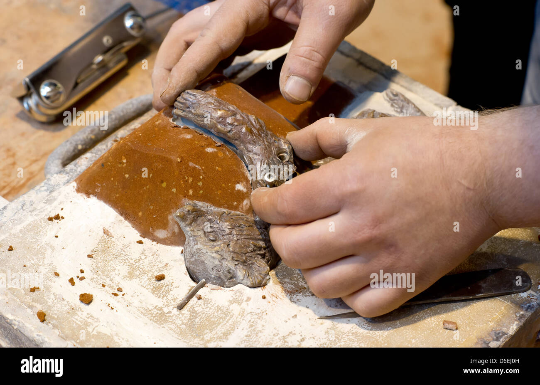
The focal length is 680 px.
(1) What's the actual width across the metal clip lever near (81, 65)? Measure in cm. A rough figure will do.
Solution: 3cm or so.
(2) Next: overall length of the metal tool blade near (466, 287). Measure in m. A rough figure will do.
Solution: Roughly 0.10m at its longest.
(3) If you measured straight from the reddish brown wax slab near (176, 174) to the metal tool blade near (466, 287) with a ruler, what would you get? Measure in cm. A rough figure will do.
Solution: Straight line: 15cm.
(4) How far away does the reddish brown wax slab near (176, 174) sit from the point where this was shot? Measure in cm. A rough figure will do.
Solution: Depth: 33cm.
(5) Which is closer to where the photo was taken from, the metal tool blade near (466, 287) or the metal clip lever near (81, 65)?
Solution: Pretty sure it's the metal tool blade.
